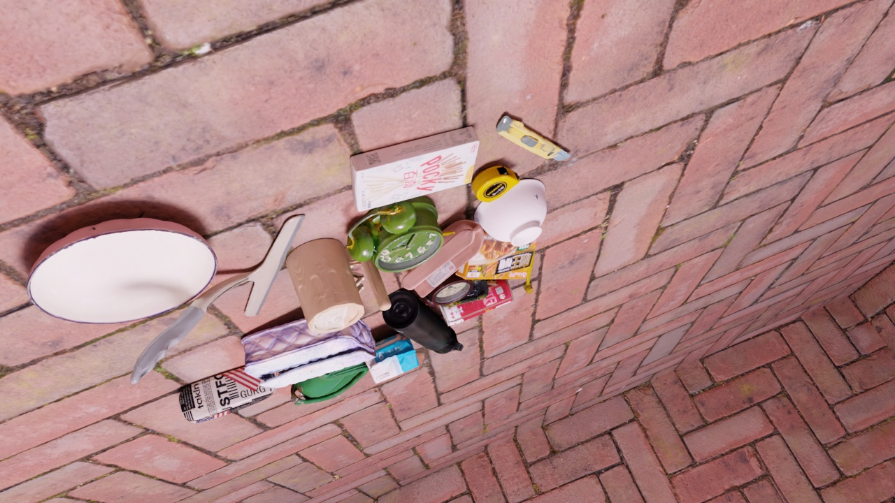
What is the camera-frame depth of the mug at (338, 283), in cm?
88.3
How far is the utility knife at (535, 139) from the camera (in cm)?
85.4
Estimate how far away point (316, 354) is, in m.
1.004
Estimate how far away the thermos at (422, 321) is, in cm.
118.1
